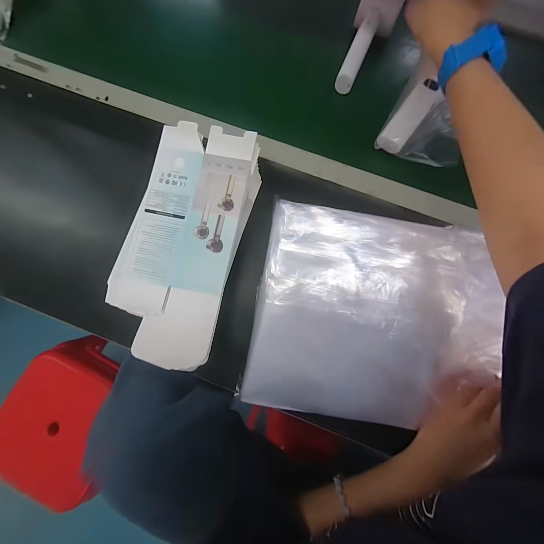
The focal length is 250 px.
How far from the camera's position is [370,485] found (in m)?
0.284

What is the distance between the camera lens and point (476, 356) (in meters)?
0.293

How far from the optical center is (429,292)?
297mm

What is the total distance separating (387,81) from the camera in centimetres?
40.2

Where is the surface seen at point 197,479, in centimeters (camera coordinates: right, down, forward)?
(-7.8, 21.8, 26.7)

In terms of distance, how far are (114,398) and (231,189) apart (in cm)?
25.1

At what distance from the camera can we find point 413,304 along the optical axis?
0.295 m

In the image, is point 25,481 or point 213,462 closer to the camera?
point 213,462

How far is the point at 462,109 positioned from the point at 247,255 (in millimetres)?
274

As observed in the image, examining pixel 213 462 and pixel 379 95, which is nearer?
pixel 213 462

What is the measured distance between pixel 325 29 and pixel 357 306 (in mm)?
445

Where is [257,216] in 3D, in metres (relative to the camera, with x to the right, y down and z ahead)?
(-0.019, -0.076, 0.347)

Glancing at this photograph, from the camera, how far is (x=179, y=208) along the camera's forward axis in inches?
11.53

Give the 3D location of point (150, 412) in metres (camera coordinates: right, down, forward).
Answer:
(-0.126, 0.145, 0.262)

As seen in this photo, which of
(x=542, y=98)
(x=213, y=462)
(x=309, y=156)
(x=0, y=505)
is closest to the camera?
(x=213, y=462)

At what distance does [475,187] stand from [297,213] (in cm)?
18.2

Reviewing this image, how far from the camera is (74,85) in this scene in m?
0.364

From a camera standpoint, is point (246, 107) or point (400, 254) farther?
point (246, 107)

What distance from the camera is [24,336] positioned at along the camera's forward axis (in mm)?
1072

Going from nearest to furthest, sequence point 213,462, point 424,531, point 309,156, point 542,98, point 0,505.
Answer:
1. point 424,531
2. point 213,462
3. point 309,156
4. point 542,98
5. point 0,505

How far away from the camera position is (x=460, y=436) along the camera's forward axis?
0.251 metres

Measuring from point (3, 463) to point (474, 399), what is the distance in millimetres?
824

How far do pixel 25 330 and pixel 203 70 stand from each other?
4.162 feet
